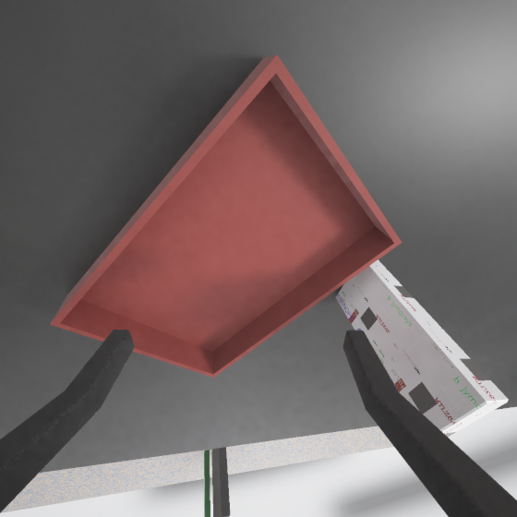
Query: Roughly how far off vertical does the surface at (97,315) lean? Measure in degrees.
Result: 0
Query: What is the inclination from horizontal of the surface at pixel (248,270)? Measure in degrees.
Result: 0
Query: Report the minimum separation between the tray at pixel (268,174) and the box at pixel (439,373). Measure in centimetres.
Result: 1.5
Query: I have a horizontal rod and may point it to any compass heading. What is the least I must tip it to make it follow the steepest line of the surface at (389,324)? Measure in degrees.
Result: 90
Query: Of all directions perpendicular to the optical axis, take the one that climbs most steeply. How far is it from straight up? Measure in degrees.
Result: 52
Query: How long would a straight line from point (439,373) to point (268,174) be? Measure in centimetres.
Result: 13.6
